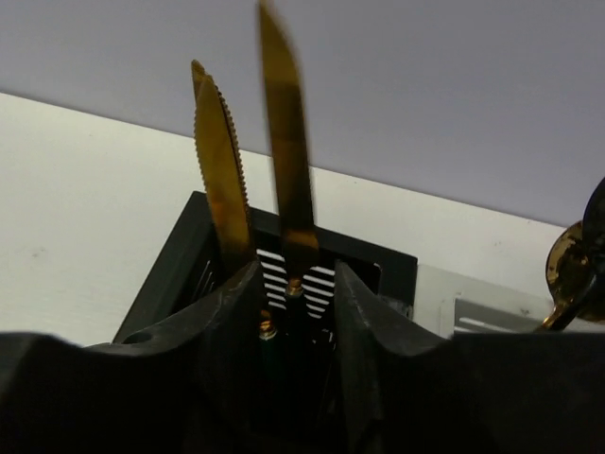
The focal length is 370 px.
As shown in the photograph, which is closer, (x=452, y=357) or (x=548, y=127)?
(x=452, y=357)

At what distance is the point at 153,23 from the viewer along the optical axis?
263 millimetres

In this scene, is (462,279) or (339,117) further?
(339,117)

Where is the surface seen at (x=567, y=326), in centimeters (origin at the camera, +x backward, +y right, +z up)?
(-15.7, 11.0, -4.3)

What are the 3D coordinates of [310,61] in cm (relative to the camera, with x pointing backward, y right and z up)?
(-26.6, 0.0, 11.7)

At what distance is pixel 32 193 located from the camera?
0.295 m

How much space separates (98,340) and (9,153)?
0.621 ft

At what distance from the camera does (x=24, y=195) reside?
0.293m

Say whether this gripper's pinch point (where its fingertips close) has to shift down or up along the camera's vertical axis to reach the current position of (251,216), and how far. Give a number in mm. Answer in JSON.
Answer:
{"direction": "up", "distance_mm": 22}

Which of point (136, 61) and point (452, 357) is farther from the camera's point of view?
point (136, 61)

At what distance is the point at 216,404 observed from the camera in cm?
8.2

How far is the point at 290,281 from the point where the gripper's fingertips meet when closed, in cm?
1.2

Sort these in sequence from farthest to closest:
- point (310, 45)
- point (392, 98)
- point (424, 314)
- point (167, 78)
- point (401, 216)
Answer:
1. point (401, 216)
2. point (167, 78)
3. point (392, 98)
4. point (310, 45)
5. point (424, 314)

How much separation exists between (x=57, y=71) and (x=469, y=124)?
34.5 centimetres

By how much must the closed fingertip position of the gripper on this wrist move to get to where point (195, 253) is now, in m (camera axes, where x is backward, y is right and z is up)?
(-0.002, -0.042, 0.007)

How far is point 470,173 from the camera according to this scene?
0.325 m

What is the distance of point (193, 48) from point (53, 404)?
28.6 cm

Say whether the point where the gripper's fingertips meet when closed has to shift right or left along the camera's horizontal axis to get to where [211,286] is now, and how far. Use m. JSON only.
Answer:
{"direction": "left", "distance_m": 0.038}

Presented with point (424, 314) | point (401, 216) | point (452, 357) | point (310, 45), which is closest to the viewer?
point (452, 357)

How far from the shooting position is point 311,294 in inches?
6.79

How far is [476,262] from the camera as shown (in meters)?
0.324

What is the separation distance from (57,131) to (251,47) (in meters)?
0.200

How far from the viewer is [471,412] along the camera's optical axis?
1.24 inches

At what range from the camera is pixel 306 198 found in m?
0.124

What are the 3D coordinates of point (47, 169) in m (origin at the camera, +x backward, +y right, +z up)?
(-0.308, -0.220, 0.046)

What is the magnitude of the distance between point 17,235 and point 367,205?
27.9 centimetres

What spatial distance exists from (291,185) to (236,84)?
206mm
